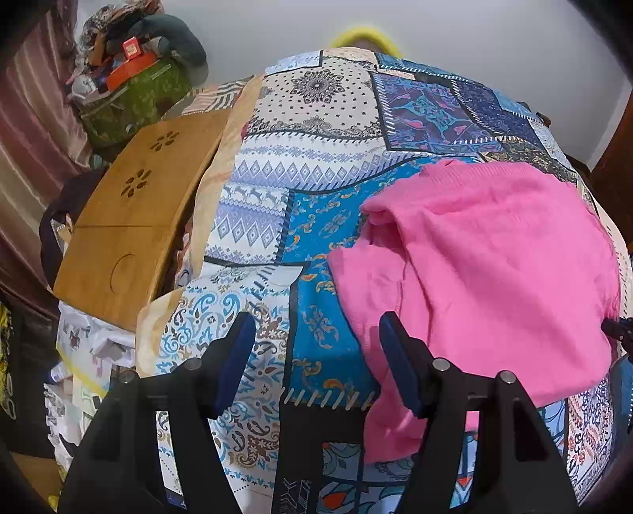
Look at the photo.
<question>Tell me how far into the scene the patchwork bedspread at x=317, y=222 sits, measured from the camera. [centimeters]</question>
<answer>27.9 cm.</answer>
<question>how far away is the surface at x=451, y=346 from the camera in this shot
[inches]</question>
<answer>5.1 in.</answer>
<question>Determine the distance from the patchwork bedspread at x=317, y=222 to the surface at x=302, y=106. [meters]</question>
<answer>0.244 m.</answer>
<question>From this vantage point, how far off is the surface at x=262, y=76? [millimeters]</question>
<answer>425 mm.</answer>
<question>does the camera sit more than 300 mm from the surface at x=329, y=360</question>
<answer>No.</answer>
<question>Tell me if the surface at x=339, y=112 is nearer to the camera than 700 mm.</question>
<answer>Yes.</answer>
